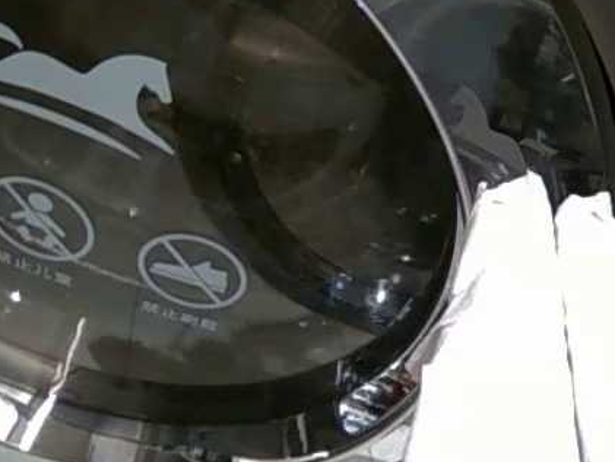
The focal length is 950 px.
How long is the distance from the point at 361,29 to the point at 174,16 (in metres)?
0.076

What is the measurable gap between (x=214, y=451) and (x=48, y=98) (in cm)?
24.3

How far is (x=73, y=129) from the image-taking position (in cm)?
44.5

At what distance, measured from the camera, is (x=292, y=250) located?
17.87 inches

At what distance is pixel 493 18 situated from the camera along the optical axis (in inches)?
13.06

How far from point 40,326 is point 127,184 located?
146mm

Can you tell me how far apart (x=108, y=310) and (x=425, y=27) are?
0.268 meters

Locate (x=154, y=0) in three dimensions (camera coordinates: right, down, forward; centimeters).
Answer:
(-5.7, -8.8, 38.1)

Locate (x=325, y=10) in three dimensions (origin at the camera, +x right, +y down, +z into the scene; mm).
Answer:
(7, -80, 356)

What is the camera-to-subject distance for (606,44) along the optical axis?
1.063 feet

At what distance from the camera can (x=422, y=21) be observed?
343 millimetres

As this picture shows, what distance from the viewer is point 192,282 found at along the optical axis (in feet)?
1.624

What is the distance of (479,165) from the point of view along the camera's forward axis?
38.1 cm

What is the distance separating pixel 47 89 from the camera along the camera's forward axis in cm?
43.3

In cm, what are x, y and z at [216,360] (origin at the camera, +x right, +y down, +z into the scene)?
(-4.9, 7.2, 53.6)

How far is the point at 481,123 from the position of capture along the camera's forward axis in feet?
1.197
